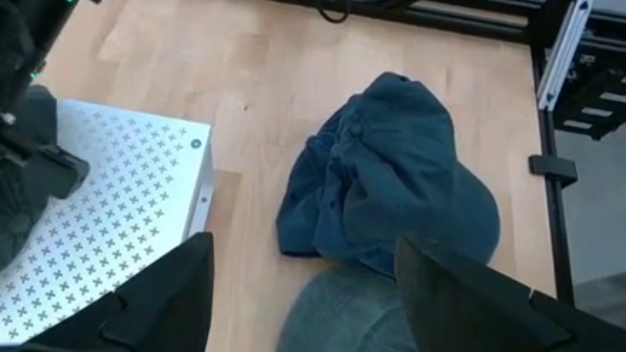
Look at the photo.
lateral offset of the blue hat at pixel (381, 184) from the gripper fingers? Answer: 0.100 m right
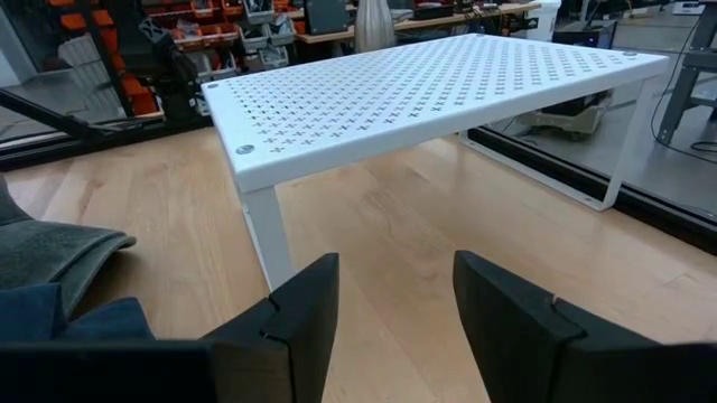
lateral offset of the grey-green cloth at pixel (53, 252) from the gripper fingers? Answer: 0.248 m left
